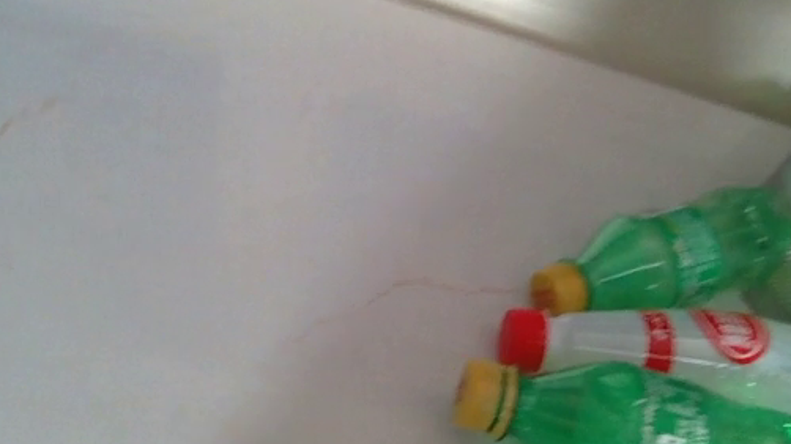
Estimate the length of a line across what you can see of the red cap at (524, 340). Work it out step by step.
Physical span ≈ 2.3 cm
Edge pixels: (498, 337), (545, 343)
Apparent span = √((545 − 498)² + (343 − 337)²) = 47 px
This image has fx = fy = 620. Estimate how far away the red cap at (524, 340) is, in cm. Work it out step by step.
Depth = focal length × physical span ÷ apparent span = 620 × 2.3 ÷ 47 = 30.3 cm
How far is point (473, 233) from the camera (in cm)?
35.8
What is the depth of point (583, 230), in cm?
39.0
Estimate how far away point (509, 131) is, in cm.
43.5
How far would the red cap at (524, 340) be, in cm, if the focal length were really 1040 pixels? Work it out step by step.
Depth = focal length × physical span ÷ apparent span = 1040 × 2.3 ÷ 47 = 50.9 cm
